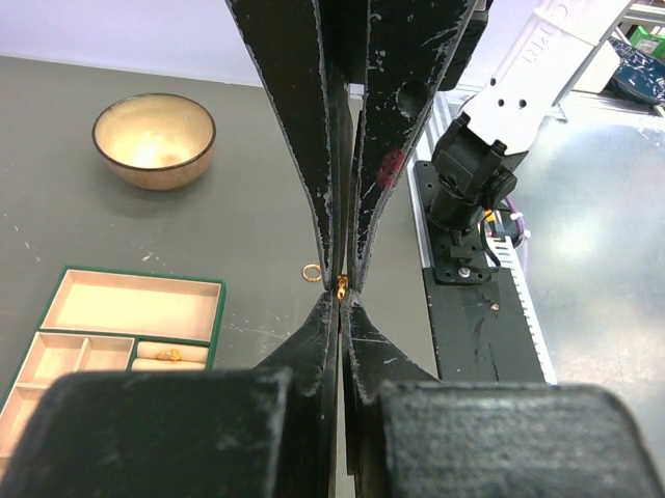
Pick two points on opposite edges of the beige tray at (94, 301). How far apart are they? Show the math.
Real size ≈ 14.9 cm
Edges: (54, 299), (216, 310)
Size in the image = √((216 − 54)² + (310 − 299)²) = 162 px
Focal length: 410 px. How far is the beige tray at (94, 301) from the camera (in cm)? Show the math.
Distance = focal length × real size / size in the image = 410 × 14.9 / 162 = 37.7 cm
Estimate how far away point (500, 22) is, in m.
0.64
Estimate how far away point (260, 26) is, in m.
0.09
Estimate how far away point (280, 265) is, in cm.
45.9
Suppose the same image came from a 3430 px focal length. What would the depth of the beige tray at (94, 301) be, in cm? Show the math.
Distance = focal length × real size / size in the image = 3430 × 14.9 / 162 = 315.5 cm
